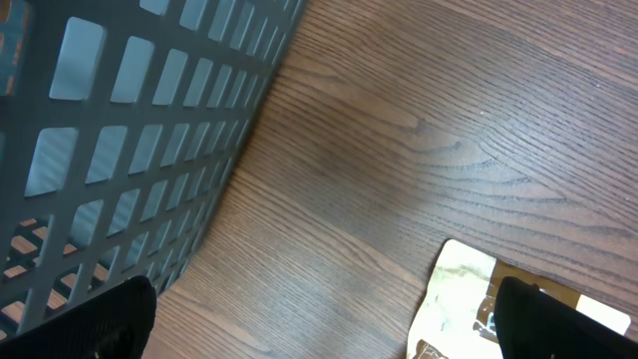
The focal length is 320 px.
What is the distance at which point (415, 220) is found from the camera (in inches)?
11.50

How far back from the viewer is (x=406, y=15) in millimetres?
268

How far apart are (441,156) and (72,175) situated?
253 millimetres

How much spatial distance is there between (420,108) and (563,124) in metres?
0.110

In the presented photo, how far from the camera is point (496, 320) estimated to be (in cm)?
8.8

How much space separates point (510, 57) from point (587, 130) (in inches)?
3.21

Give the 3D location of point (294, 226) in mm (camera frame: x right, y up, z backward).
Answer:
(-26, -46, -322)

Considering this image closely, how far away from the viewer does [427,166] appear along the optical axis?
0.926 ft

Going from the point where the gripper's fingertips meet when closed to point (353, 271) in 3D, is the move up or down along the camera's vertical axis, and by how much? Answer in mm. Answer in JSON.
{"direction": "down", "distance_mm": 55}

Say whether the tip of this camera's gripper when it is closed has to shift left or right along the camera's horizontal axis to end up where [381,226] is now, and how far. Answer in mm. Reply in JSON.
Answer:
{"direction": "right", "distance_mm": 57}

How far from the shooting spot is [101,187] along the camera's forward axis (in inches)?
5.50

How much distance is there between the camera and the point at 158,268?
0.244 metres

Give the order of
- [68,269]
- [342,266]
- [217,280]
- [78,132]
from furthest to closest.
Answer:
[217,280], [342,266], [68,269], [78,132]

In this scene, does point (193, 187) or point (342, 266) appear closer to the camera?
point (193, 187)

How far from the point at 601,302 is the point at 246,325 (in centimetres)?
33.1

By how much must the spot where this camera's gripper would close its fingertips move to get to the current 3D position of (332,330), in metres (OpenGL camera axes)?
(0.013, -0.119, -0.234)

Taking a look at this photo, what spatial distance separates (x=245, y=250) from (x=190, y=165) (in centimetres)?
15.5

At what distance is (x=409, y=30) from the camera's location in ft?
0.884

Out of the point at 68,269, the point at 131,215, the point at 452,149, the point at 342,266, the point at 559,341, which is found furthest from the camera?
the point at 342,266

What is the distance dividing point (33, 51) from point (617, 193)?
13.89 inches

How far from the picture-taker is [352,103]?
29.0 cm

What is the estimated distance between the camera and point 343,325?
0.326 meters

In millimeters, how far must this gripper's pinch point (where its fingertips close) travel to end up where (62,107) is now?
101

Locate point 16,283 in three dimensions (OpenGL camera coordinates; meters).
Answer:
(-0.118, -0.040, -0.124)

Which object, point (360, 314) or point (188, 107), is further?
point (360, 314)

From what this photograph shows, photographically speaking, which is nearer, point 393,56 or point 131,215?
point 131,215

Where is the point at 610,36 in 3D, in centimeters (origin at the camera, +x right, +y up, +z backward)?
(21.4, 10.6, -23.6)
